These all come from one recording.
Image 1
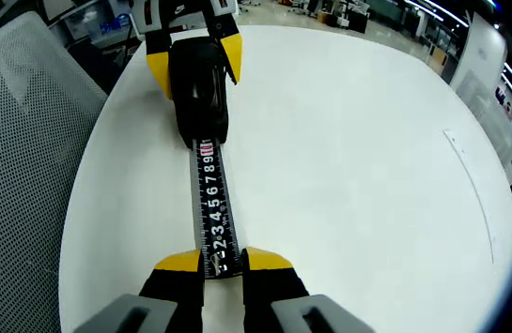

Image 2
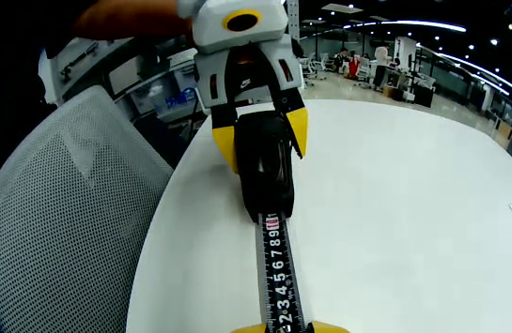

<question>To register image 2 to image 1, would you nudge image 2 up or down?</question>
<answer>up</answer>
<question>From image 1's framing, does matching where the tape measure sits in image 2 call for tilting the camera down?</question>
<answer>no</answer>
